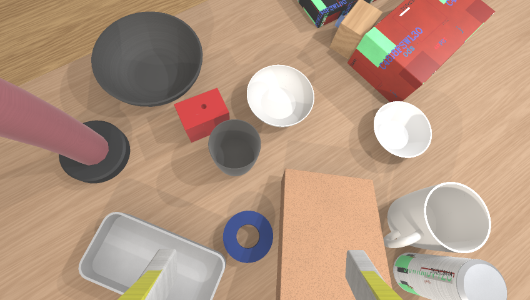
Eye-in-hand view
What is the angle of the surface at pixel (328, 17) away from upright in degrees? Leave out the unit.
0

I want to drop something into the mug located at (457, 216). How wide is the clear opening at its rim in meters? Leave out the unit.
0.077

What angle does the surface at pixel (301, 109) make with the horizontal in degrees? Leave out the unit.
42

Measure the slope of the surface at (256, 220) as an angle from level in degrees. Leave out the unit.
0

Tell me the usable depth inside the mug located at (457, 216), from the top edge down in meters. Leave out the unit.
0.090

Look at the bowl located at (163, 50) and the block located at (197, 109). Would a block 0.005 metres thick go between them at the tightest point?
Yes.

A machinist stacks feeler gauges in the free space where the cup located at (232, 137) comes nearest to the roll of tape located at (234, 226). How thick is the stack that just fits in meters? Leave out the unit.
0.051

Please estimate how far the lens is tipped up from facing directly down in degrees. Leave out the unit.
17

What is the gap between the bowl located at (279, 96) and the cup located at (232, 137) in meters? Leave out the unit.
0.029

